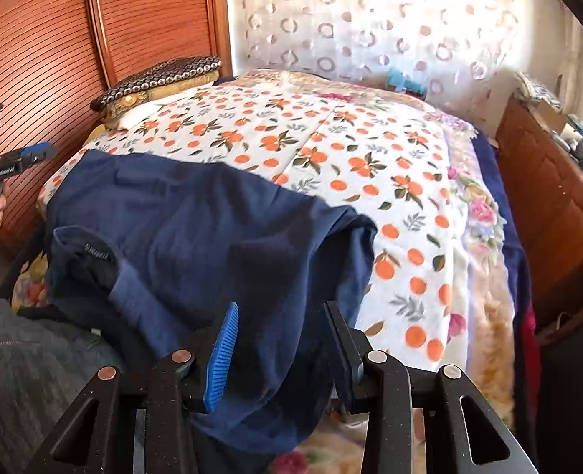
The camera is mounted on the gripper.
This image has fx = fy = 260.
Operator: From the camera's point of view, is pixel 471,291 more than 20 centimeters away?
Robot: yep
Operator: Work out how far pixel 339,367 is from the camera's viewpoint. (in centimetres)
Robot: It's roughly 7.6 centimeters from the lens.
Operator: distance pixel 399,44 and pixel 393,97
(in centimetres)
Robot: Around 82.4 centimeters, point to point.
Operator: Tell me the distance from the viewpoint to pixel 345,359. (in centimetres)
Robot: Estimated at 7.4 centimeters.
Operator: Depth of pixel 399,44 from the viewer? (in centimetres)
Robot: Close to 143.6 centimeters.
